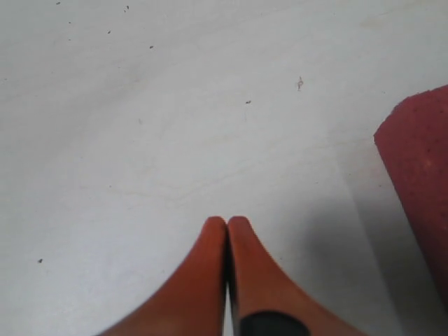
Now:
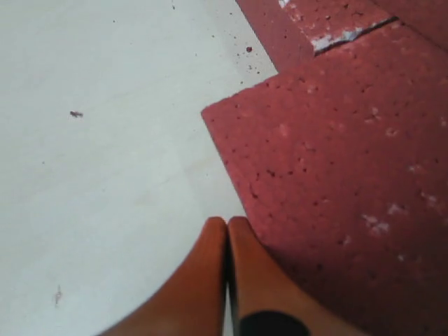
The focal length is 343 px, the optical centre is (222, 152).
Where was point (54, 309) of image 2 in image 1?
[297, 93]
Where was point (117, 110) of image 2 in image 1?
out of view
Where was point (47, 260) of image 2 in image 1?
[286, 61]
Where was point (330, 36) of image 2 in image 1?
out of view
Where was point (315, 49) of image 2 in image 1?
out of view
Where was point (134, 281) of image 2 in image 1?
[362, 80]
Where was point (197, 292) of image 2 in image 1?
on the gripper
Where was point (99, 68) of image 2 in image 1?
out of view
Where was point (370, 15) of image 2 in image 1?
out of view
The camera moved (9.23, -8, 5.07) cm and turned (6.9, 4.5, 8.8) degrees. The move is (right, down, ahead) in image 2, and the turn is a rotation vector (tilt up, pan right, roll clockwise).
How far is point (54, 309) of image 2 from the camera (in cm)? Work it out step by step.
In image 1: (297, 93)
Lens distortion: small
Without the rotation = (297, 93) rotated by (-6.9, -4.5, -8.8) degrees = (262, 127)
Shift in x = 262 - 54 = 208 px
Pixels from centre = 262 - 222 = 40 px
Depth = (focal length * move right - pixels from centre * move ahead) / shift = (343 * 9.23 - 40 * 5.07) / 208 = (3165.89 - 202.8) / 208 = 2963.09 / 208 = 14.2 cm
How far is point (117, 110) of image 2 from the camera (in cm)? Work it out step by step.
In image 1: out of view, so can't triangulate
Depth by eye ~ 18.4 cm
